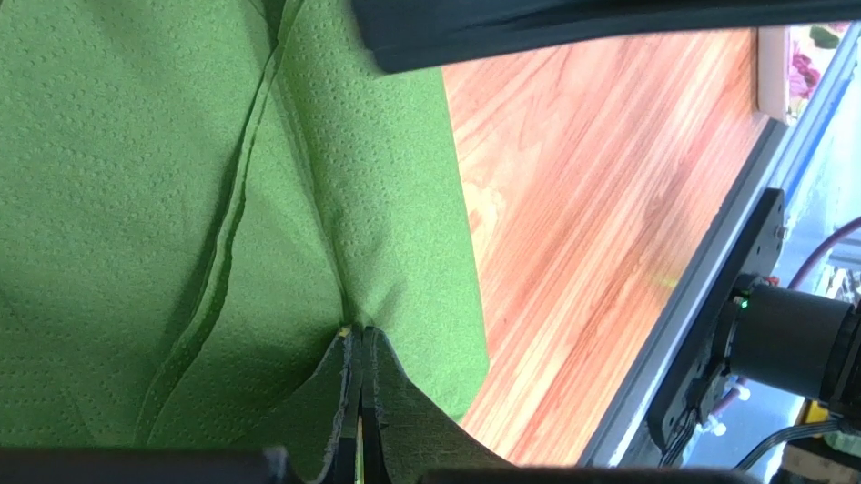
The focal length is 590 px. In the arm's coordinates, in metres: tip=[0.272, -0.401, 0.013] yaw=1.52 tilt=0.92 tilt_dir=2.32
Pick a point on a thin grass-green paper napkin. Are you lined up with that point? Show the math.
Thin grass-green paper napkin: pixel (198, 201)
Spot straight below the gripper: (355, 342)
Gap right in the image: about -0.041 m
Gap up in the image: about 0.039 m
Image right, in the arm's axes = (cos(yaw), sin(yaw)) = (cos(1.52), sin(1.52)) = (0.051, 0.999)
Image up, in the arm's axes = (-sin(yaw), cos(yaw)) = (-0.999, 0.051)
Move = gap right * image right + gap up * image up = -0.041 * (0.051, 0.999) + 0.039 * (-0.999, 0.051) = (-0.041, -0.039) m
Target = tip + move = (0.272, -0.401) + (-0.041, -0.039) = (0.231, -0.440) m
Length of the move = sqrt((-0.041)^2 + (-0.039)^2) = 0.057 m
Lined up (within 0.02 m)? 0.057 >= 0.02, so no
